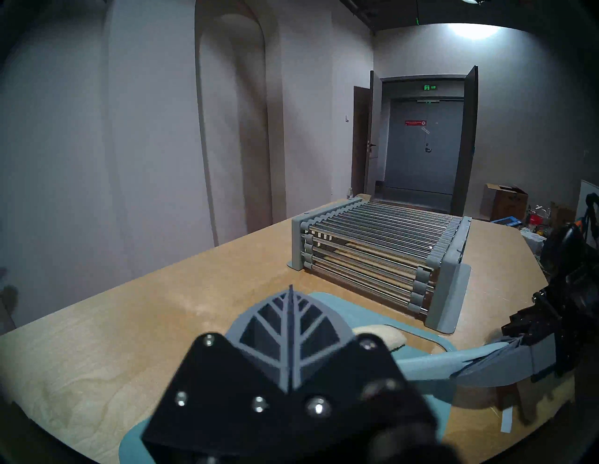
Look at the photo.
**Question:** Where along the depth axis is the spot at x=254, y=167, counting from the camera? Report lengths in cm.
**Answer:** The spot at x=254, y=167 sits about 198.6 cm away.

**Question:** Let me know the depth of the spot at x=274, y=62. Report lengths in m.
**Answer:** Its depth is about 1.778 m.

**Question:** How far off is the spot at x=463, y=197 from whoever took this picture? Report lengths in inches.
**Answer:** 108.0 in from the camera.

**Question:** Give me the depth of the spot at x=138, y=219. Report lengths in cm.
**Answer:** 115.7 cm, roughly.

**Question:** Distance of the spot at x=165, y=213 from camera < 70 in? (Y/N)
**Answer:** Y

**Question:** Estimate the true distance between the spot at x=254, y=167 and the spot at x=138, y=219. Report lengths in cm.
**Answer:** I get 108.8 cm.

